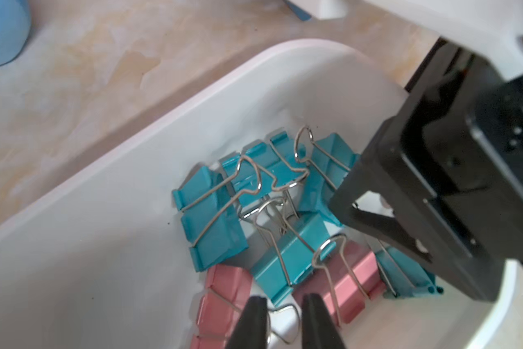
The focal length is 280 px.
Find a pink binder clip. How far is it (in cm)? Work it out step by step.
Location: (349, 272)
Opposite edges: (312, 261), (372, 299)
Span in the image = sqrt((372 - 312)^2 + (299 - 261)^2) = 71 px
Actual span ≈ 4.2 cm
Distance = focal length * actual span / span in the image = 280 * 4.2 / 71 = 16.6 cm
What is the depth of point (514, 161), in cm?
6.9
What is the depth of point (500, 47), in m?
0.07
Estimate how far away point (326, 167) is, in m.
0.18
